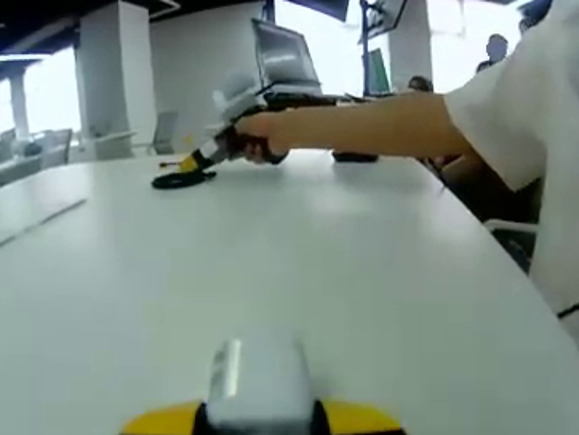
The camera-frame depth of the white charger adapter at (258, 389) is 97 mm.
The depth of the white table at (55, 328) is 171 mm.
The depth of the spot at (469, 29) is 3961 mm.
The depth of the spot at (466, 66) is 4170 mm.
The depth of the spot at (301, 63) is 1036 mm.
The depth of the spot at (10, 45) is 3472 mm.
